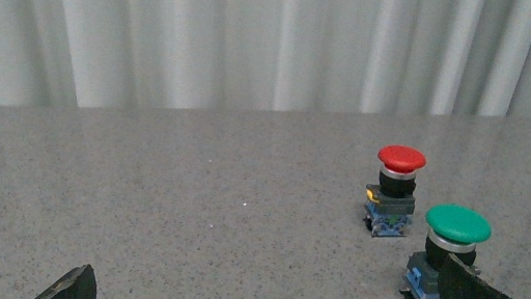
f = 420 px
In the real world, how wide is the red-capped button at <400, 158> in m? Digits only.
0.036
Tell me which of the red-capped button at <400, 158> and the green-capped button at <457, 223> sits nearer to the lens.
green-capped button
